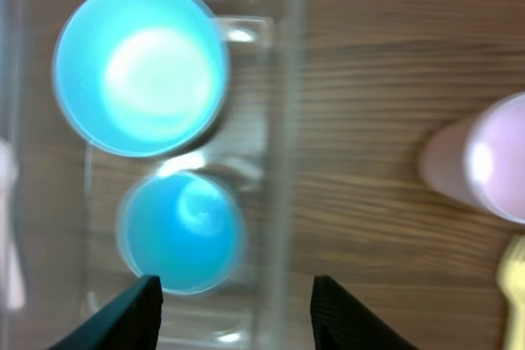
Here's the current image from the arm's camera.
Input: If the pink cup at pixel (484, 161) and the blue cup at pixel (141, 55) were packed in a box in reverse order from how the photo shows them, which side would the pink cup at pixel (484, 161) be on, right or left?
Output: left
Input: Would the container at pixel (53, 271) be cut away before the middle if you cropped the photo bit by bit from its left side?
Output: yes
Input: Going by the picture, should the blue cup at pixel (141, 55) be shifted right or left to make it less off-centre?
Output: right
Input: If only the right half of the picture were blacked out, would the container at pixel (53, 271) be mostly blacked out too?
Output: no
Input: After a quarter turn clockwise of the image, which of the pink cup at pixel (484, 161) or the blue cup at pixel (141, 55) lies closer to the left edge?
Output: the pink cup
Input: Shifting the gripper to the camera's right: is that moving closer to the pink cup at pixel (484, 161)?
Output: yes
